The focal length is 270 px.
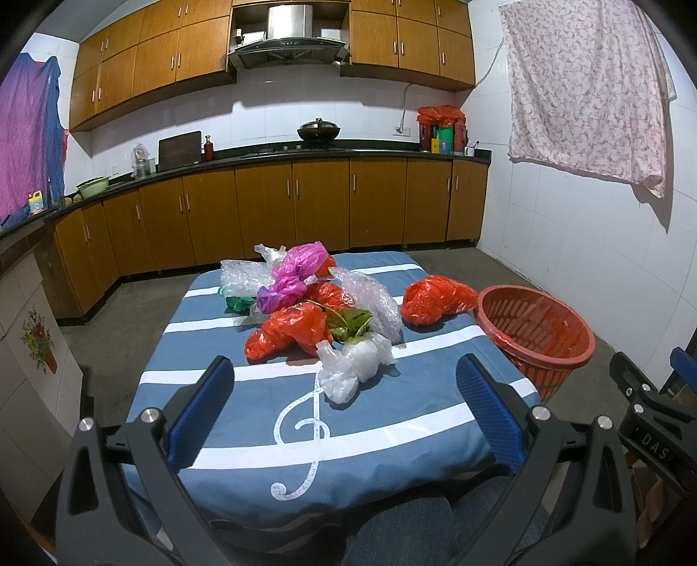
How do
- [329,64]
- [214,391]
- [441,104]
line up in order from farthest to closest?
[441,104]
[329,64]
[214,391]

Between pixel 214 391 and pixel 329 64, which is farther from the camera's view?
pixel 329 64

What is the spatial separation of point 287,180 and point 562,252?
5.980ft

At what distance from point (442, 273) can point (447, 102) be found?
1.72 m

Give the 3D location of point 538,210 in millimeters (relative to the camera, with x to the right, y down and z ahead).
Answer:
(1280, -499, 1413)

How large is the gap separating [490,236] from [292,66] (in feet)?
7.17

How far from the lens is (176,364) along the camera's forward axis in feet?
1.09

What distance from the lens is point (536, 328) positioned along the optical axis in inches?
20.80

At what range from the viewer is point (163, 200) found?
56.74 inches

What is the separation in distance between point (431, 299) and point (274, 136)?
2084 mm

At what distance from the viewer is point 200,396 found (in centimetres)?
7.7

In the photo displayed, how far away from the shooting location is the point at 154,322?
1234 millimetres

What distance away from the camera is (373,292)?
1.297 ft

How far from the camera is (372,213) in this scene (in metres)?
1.83

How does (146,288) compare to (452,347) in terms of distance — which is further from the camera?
(146,288)

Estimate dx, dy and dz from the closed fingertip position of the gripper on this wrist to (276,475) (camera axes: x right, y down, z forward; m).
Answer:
(-0.069, 0.151, 0.076)

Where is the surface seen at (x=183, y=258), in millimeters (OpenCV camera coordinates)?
(-1185, -194, 1666)

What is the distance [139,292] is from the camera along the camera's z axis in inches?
59.91

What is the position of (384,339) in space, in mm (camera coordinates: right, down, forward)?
(46, 68, 327)

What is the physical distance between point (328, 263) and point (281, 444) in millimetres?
386

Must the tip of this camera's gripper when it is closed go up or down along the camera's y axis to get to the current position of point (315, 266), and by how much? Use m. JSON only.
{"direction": "up", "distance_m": 0.064}

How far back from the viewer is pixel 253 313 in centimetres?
42.0

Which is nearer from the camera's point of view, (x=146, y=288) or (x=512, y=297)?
(x=512, y=297)

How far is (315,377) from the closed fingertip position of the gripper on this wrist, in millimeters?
222

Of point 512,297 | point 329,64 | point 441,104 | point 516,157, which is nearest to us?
point 512,297

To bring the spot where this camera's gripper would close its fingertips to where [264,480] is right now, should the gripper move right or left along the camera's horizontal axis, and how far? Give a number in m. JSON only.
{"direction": "left", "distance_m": 0.081}

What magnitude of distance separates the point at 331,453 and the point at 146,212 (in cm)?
197.0
